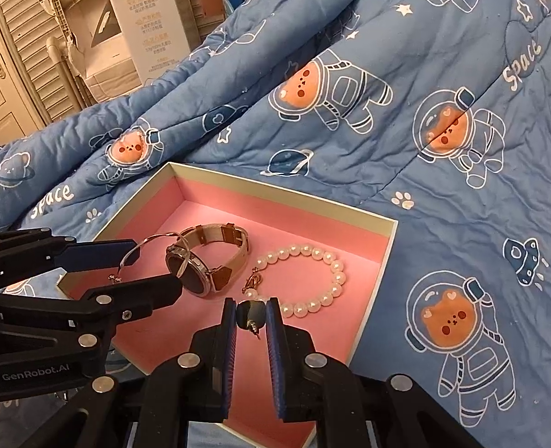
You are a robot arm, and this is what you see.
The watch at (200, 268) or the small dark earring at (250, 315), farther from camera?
The watch.
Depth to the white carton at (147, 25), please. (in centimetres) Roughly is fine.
38 cm.
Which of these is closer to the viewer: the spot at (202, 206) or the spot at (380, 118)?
The spot at (380, 118).
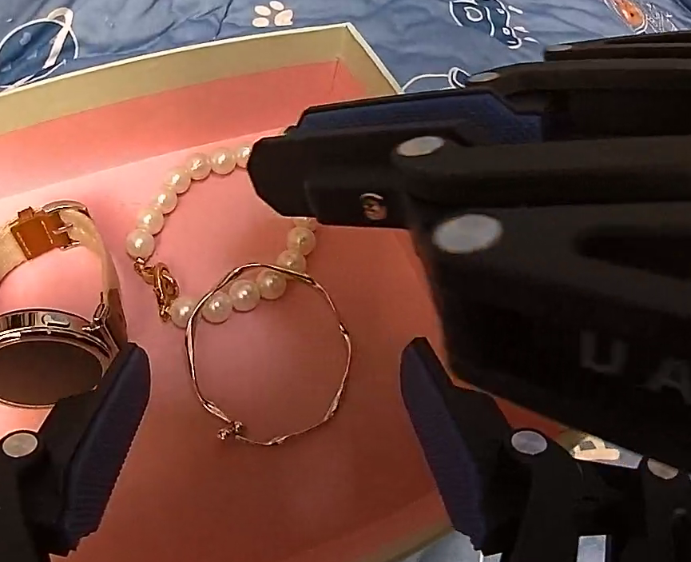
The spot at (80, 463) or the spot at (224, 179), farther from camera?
The spot at (224, 179).
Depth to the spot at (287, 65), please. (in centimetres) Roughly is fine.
16 cm.
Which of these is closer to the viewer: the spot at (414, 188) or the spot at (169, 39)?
The spot at (414, 188).
